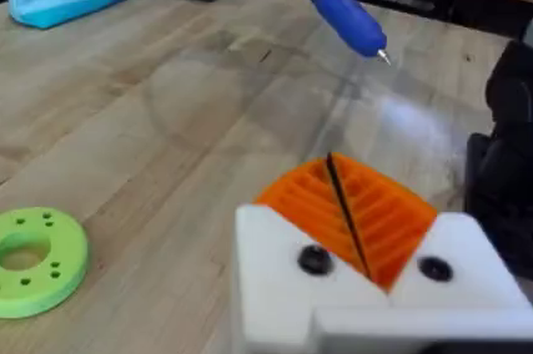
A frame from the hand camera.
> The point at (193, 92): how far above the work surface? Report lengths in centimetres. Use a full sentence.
The point at (193, 92) is 0.0 centimetres above the work surface.
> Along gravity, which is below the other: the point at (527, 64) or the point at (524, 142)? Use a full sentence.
Of the point at (527, 64) and the point at (524, 142), the point at (524, 142) is lower.
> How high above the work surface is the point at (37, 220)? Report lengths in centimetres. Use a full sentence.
Measured up from the work surface, the point at (37, 220) is at 1.9 centimetres.
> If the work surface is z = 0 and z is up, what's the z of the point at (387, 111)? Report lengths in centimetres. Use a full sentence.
The point at (387, 111) is 0.0 centimetres above the work surface.
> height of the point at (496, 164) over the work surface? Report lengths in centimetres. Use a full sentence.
The point at (496, 164) is 4.8 centimetres above the work surface.
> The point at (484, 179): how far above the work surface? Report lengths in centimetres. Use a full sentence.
Measured up from the work surface, the point at (484, 179) is at 2.8 centimetres.
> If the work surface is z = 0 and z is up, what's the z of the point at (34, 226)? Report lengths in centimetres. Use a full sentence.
The point at (34, 226) is 1.9 centimetres above the work surface.
